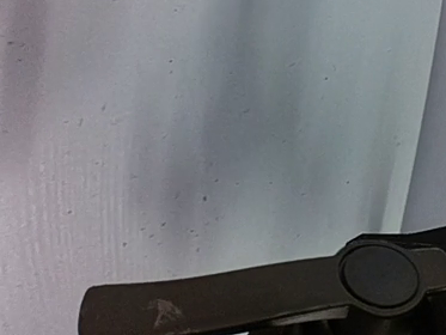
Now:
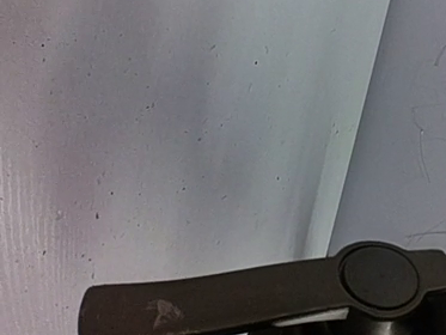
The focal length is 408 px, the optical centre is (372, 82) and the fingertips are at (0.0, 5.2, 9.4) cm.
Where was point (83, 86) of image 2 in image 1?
[194, 94]
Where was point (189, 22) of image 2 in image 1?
[271, 44]
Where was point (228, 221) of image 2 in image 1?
[306, 216]
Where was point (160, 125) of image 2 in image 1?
[251, 127]
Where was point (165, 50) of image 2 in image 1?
[254, 67]
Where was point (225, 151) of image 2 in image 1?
[302, 154]
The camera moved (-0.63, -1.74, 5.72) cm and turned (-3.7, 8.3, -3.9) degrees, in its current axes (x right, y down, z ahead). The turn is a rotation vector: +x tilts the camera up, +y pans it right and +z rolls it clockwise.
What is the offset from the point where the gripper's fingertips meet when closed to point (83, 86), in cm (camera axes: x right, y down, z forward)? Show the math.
Match in image 1: (194, 94)
Lens distortion: too large to triangulate
Depth by eye ≈ 15.2 cm
Right of the camera ≈ -13.0 cm
Down from the camera ≈ 0.2 cm
From the fingertips = (right, down, depth) − fingertips = (-13.0, 0.2, 15.2) − (0.0, 5.2, 9.4) = (-13.0, -5.0, 5.8) cm
Would closing now pinch that exact spot? no
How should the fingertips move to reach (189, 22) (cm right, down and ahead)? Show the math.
Match in image 1: (271, 44)
Lens distortion: too large to triangulate
Depth by eye ≈ 21.9 cm
Right of the camera ≈ -10.6 cm
Down from the camera ≈ -3.5 cm
From the fingertips = (right, down, depth) − fingertips = (-10.6, -3.5, 21.9) − (0.0, 5.2, 9.4) = (-10.6, -8.7, 12.5) cm
Would closing now pinch that exact spot? no
